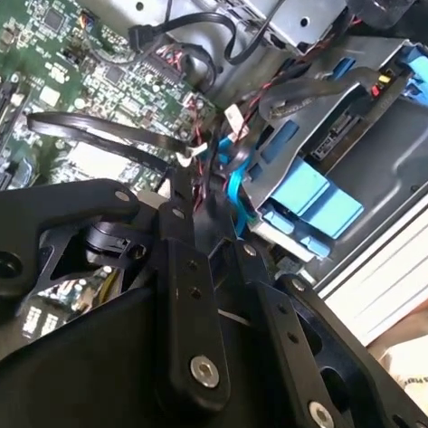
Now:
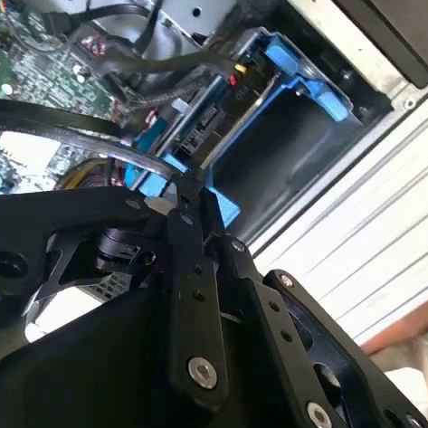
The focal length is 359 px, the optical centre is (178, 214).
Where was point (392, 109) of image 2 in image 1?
out of view
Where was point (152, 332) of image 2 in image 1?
on the gripper
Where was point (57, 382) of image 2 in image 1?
on the gripper
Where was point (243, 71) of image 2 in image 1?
[387, 81]
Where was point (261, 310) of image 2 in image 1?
on the gripper
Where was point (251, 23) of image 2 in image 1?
[364, 32]
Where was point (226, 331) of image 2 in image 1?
on the gripper
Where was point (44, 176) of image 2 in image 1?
hidden
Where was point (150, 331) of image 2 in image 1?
on the gripper
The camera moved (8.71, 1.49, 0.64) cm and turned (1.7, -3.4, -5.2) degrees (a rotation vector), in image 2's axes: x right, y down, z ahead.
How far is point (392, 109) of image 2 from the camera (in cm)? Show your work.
Same point in image 1: out of view, so can't triangulate
Depth ≈ 15.6 cm
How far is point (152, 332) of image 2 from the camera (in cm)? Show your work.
Same point in image 1: it moves with the camera, so can't triangulate
Depth ≈ 7.7 cm
